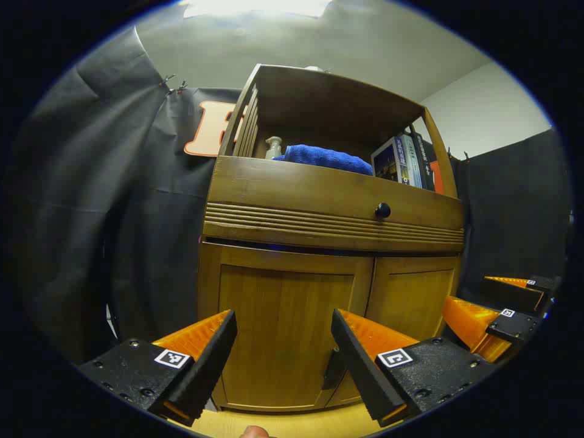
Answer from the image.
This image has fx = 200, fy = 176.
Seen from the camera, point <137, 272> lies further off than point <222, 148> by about 0.167m.
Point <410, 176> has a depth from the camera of 0.476m.
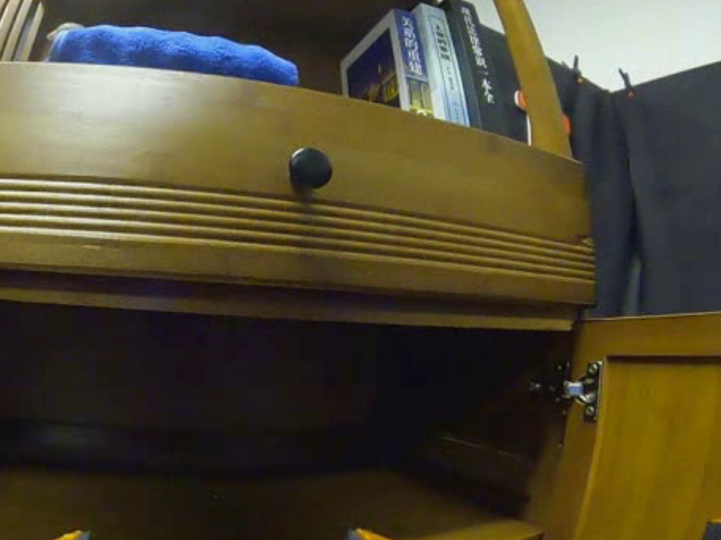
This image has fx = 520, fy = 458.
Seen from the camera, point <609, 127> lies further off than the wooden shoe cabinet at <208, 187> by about 0.785m.
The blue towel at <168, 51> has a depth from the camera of 0.303m.
